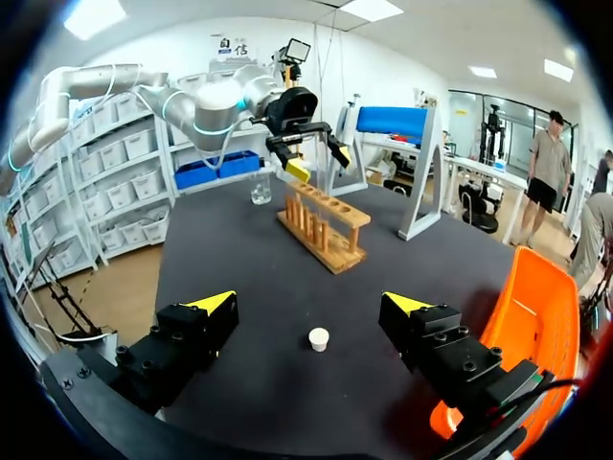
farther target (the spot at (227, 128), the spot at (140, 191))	spot at (140, 191)
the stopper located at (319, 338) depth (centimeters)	18.9
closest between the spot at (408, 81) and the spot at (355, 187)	spot at (355, 187)
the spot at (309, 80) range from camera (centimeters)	227.6
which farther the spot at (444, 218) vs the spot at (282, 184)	spot at (282, 184)
